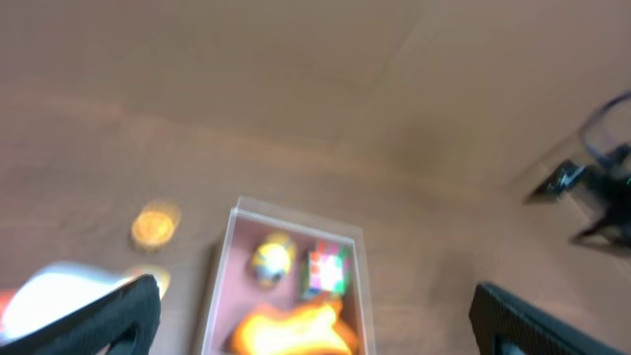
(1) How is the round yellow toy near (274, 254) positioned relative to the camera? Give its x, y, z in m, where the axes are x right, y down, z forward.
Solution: [-0.060, 0.107, 0.451]
